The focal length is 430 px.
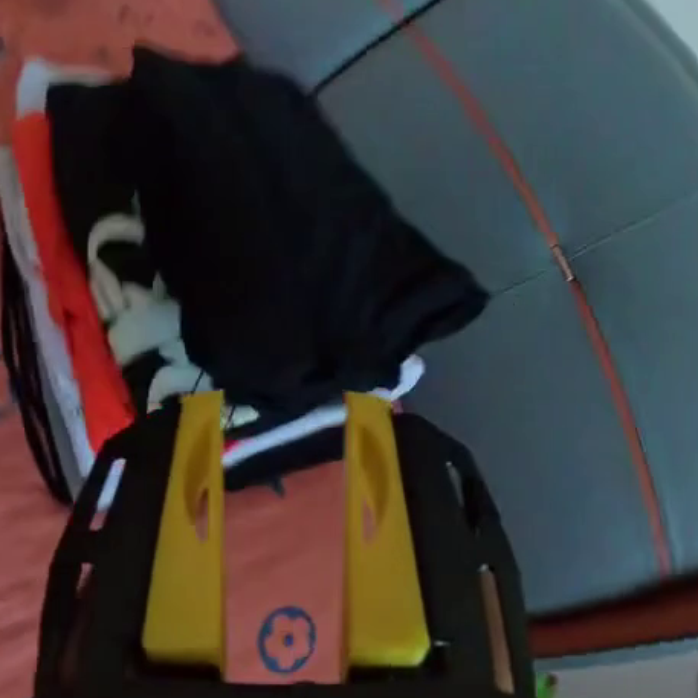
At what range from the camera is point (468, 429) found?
2.140 feet

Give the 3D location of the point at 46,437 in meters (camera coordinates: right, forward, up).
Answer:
(-0.314, 0.367, -0.089)

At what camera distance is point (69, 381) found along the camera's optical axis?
0.302 metres

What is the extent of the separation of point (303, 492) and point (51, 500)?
328 mm

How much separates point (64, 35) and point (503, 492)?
117.0 cm

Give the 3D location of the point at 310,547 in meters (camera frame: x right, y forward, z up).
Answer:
(-0.046, 0.539, -0.267)

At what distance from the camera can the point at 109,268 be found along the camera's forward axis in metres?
0.300

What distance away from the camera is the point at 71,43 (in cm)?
61.5

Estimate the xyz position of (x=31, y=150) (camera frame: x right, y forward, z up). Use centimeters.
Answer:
(-29.6, 31.8, 20.4)

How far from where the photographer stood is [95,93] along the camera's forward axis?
0.360 m

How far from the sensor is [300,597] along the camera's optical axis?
1.623 feet

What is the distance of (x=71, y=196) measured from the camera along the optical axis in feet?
1.017

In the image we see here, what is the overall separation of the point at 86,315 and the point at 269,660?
44.8 centimetres

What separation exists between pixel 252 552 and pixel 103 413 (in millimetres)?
293

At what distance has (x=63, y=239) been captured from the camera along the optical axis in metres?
0.309

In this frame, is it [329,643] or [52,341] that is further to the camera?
[329,643]

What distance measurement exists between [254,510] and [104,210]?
391mm

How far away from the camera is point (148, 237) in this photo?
1.033ft

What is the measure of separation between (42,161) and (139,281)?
0.183 m
